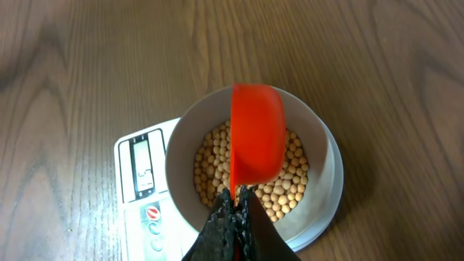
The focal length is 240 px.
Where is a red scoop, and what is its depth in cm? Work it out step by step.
Pixel: (257, 112)
Opposite edges: (257, 183), (258, 84)
Size in pixels = sqrt((258 - 257)**2 + (183 - 84)**2) = 99 px
True size ~ 5.7 cm
Distance = focal length * true size / size in pixels = 240 * 5.7 / 99 = 13.8 cm
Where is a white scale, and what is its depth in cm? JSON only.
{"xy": [158, 235], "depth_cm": 21.8}
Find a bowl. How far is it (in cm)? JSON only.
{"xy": [208, 112], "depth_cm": 19.9}
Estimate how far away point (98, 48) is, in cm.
33.3
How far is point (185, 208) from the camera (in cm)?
16.8
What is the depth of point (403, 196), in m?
0.219
